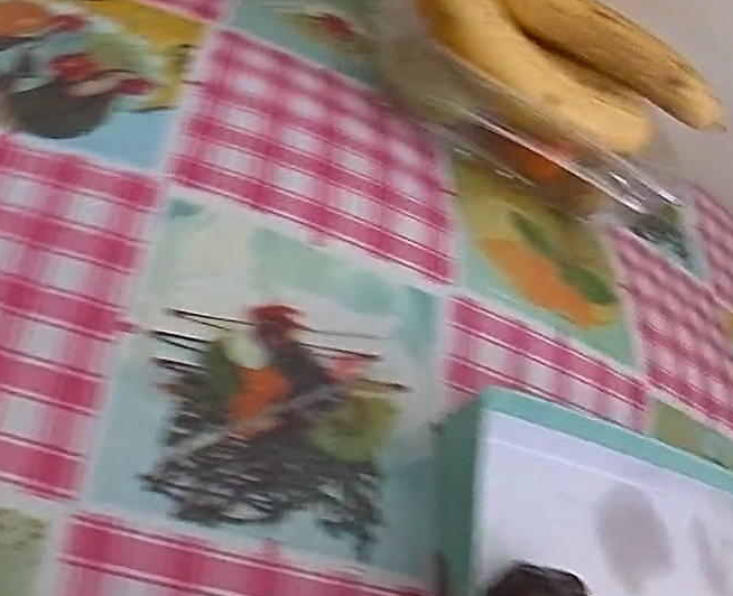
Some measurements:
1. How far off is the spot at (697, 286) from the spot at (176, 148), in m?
Around 0.351 metres, point to point.
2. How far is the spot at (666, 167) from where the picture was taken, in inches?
It's roughly 14.3 inches from the lens.
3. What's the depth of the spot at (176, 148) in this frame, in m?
Estimated at 0.251 metres.
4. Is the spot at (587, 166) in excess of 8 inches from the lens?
yes
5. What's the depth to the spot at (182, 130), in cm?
25.8 centimetres from the camera.
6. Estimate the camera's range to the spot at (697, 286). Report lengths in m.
It's 0.435 metres away.
